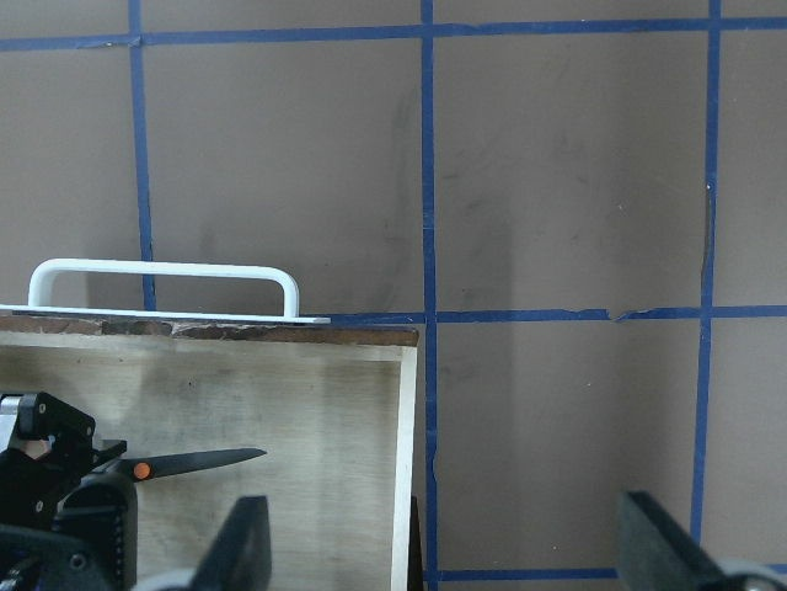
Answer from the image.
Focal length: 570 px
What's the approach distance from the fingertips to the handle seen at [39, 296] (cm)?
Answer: About 19.0 cm.
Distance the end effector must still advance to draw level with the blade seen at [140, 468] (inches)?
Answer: About 7.6 in.
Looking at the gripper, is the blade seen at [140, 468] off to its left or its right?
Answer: Left.
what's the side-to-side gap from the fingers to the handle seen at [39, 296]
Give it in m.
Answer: 0.229 m to the left.
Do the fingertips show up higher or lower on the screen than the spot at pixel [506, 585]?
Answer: Higher.
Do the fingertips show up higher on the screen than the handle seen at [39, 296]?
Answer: No.
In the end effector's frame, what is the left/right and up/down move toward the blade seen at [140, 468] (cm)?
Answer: 17.4 cm to the left, 6.9 cm down.
